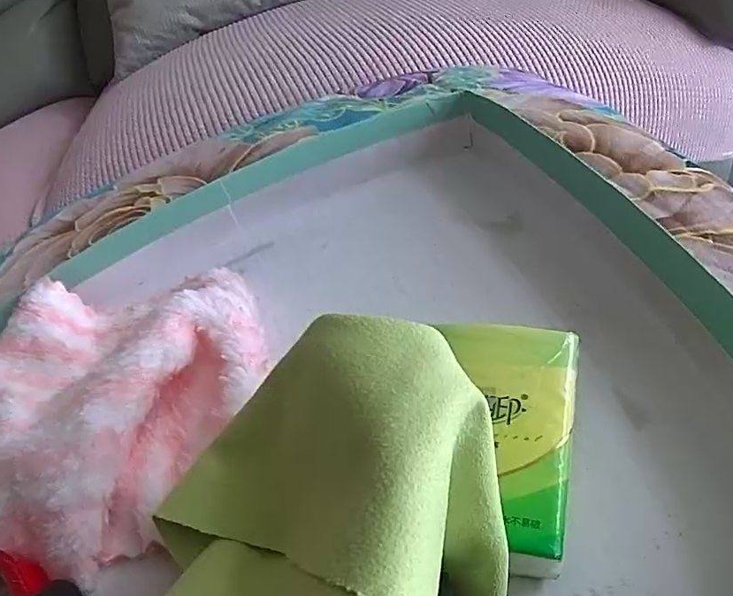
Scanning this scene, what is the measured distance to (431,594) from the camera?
0.079 m

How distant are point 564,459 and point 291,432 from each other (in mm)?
63

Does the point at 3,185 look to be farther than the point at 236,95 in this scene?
Yes

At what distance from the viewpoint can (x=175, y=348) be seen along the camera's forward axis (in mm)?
158

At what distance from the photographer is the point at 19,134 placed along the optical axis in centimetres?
66.3

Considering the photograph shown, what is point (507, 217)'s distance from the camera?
21.6 cm

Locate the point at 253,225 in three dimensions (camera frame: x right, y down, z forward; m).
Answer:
(-0.052, -0.035, 0.249)

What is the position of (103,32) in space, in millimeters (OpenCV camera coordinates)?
(-445, -491, 789)

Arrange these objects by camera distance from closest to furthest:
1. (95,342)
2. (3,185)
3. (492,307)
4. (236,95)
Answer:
(492,307) < (95,342) < (236,95) < (3,185)

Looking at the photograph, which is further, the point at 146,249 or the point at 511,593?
the point at 146,249

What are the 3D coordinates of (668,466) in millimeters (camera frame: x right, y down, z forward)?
(83, 42, 128)

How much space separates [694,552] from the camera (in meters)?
0.109

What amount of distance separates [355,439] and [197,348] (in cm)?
8.2

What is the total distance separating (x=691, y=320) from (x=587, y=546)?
7.8 centimetres

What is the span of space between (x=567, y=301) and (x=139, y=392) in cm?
14.0

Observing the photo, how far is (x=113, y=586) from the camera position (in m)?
0.140

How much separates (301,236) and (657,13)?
57.1 cm

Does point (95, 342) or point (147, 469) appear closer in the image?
point (147, 469)

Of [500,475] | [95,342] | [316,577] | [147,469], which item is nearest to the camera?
[316,577]

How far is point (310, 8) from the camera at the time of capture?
60.9 centimetres

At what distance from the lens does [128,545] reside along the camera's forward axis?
0.466 ft

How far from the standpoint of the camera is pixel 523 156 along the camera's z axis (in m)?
0.223
